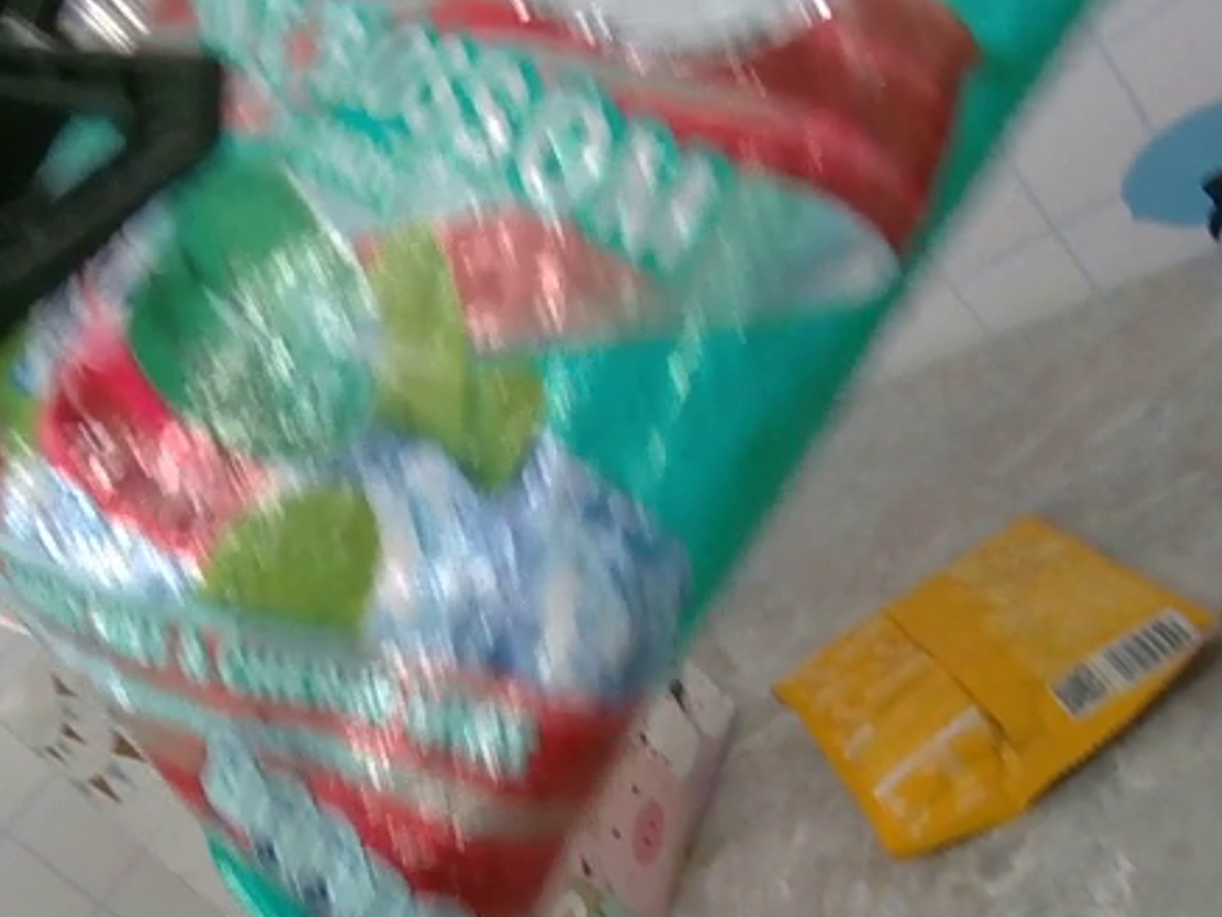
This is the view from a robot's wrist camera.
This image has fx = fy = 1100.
The yellow packet @ (x=952, y=705) width? Answer: about 12.4 cm
I'm trying to figure out if the bag @ (x=378, y=468) or the yellow packet @ (x=952, y=705) is closer to the camera. Which? Answer: the bag
